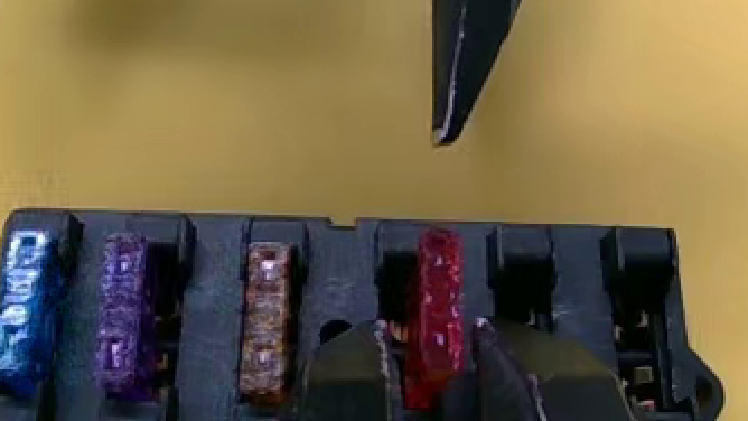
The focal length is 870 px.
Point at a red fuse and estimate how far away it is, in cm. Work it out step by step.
Location: (433, 319)
Endpoints: (435, 229), (435, 395)
Size in the image = 395 - 229 = 166 px
Actual size ≈ 2.2 cm
Depth = focal length * actual size / size in the image = 870 * 2.2 / 166 = 11.5 cm
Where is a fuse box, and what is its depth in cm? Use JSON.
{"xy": [339, 267], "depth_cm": 11.8}
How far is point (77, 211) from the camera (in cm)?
12.1
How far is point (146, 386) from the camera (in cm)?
10.8
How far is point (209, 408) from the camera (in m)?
0.110
